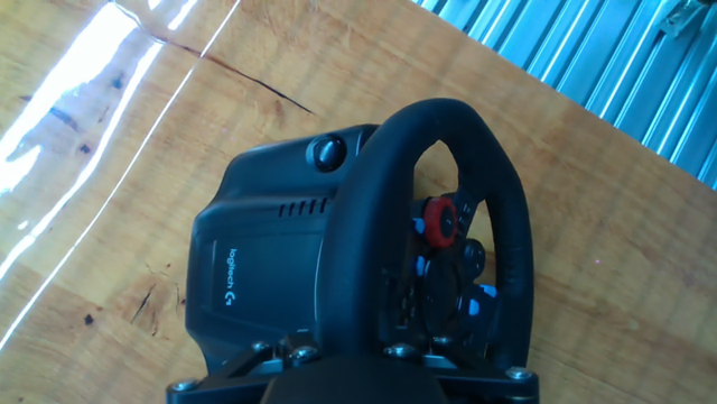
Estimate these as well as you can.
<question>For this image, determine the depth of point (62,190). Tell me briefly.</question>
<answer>Roughly 494 millimeters.</answer>
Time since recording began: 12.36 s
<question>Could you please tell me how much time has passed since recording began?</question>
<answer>12.36 s have passed since recording began.</answer>
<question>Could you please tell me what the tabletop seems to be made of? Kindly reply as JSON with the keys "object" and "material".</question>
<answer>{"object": "tabletop", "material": "wood"}</answer>
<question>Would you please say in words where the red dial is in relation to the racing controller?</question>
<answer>The red dial is on the front face of the controller, inside the rim of the steering wheel.</answer>
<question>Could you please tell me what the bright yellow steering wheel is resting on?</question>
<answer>The steering wheel is black, not yellow; it's over a table.</answer>
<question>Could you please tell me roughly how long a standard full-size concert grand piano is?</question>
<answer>A full-size concert grand piano is roughly 2.7 metres (about 9 feet) long.</answer>
